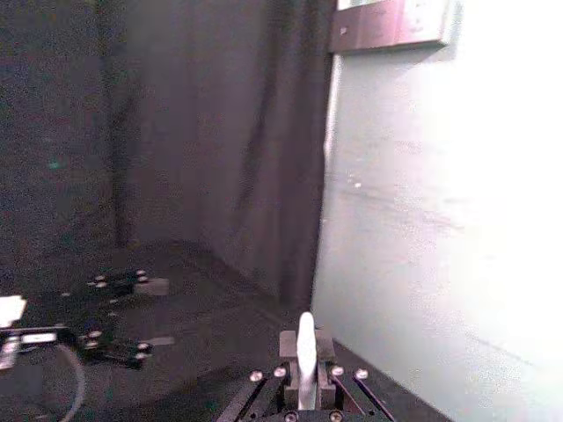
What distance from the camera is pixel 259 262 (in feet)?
2.950

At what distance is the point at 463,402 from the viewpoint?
0.682 m

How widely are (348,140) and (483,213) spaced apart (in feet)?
1.073

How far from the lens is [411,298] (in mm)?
738

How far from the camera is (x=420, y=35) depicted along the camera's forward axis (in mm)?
609

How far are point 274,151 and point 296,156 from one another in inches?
2.20

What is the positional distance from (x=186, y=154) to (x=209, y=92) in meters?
0.138

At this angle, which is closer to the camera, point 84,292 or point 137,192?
point 84,292

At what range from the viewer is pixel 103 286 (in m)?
0.353

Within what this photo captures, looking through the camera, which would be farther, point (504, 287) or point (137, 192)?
point (137, 192)

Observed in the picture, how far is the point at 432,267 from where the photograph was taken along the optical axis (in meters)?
0.696

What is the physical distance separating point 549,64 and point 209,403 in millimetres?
664

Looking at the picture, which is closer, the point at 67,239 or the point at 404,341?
the point at 67,239

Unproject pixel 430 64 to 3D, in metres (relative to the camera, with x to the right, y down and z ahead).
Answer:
(0.279, -0.275, 0.641)

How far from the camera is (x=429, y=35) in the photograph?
59.9 centimetres

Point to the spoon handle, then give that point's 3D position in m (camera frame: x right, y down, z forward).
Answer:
(306,349), at (0.010, 0.056, 0.140)

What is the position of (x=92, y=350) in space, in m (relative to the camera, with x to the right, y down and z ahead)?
(-0.164, 0.121, 0.299)

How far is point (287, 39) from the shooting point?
2.427 ft
